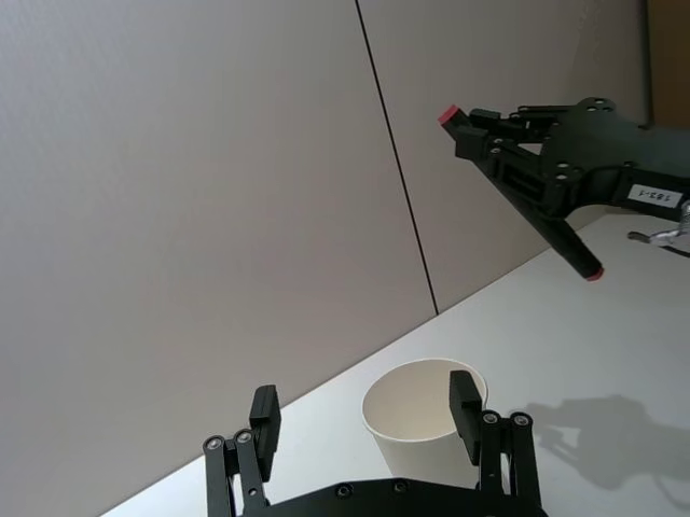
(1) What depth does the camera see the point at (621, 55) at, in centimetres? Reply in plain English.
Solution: I'd say 67.8 cm.
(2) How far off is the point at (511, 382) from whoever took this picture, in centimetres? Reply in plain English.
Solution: About 44.0 cm from the camera.
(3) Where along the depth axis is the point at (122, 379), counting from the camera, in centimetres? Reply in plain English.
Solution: About 41.0 cm.
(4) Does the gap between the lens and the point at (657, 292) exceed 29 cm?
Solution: Yes.
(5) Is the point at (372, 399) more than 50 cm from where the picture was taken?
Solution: No.
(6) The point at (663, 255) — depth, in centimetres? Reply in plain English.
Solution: Somewhere near 59.0 cm.
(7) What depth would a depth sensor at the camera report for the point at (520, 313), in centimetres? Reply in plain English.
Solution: Somewhere near 56.1 cm.
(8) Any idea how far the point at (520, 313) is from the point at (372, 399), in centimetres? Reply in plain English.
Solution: Straight line: 33.4 cm.
